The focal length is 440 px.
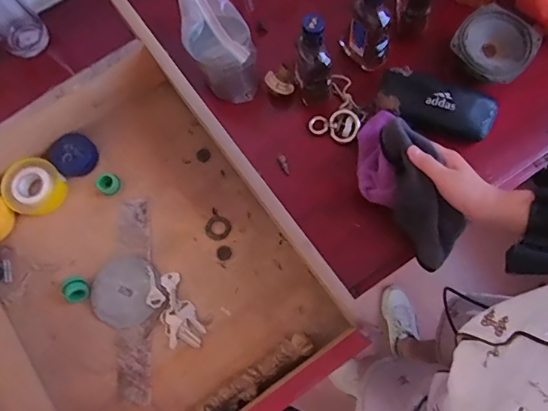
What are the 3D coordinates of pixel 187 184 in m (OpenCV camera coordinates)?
(-0.116, -0.029, 0.611)

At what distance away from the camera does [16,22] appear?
0.69 meters

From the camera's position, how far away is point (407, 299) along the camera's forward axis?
1.47 m

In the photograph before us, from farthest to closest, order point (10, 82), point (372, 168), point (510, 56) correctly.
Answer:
point (10, 82) > point (510, 56) > point (372, 168)

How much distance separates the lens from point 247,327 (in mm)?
557

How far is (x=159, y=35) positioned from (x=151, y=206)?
325mm

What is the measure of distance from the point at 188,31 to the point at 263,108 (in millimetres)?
151

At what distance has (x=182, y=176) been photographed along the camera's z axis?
24.16 inches

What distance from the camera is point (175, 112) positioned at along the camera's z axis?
63.0 cm

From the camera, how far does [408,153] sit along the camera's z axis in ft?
1.70

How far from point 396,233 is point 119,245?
363 mm

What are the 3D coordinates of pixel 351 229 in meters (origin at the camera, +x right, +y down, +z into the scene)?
(0.108, 0.033, 0.603)

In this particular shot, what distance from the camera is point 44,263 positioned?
0.60 meters

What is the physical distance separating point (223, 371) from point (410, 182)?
320 mm

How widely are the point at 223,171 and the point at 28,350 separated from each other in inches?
12.80

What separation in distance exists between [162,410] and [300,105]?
1.477 feet

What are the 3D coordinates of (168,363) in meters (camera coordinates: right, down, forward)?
(-0.126, 0.192, 0.549)

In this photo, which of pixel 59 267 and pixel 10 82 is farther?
pixel 10 82

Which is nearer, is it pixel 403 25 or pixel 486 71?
pixel 486 71

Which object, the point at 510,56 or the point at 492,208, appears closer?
the point at 492,208

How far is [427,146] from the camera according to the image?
52.4cm

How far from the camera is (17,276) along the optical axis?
0.60m

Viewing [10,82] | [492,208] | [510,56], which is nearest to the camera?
[492,208]
